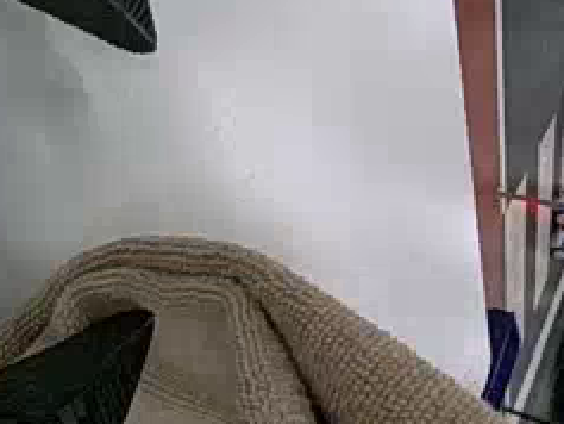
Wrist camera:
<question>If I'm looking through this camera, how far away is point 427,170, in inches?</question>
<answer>17.3 in</answer>
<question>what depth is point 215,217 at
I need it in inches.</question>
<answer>10.1 in</answer>
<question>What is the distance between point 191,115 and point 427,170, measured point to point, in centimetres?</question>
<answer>26.7 cm</answer>
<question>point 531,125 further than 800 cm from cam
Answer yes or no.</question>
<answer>no</answer>
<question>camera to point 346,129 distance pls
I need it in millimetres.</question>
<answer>327 mm</answer>
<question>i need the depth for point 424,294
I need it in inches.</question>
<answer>19.4 in</answer>
